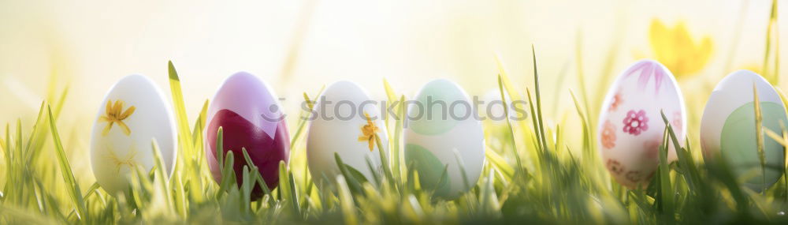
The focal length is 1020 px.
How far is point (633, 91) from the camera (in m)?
0.465
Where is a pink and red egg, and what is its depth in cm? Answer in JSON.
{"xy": [247, 129], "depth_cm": 45.5}
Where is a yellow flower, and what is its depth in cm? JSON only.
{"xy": [679, 48], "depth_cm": 61.1}
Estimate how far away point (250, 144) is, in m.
0.455
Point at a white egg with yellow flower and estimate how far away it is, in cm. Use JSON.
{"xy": [131, 133], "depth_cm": 45.4}
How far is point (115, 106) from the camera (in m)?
0.457
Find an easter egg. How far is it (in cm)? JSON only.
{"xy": [639, 121], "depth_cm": 46.2}
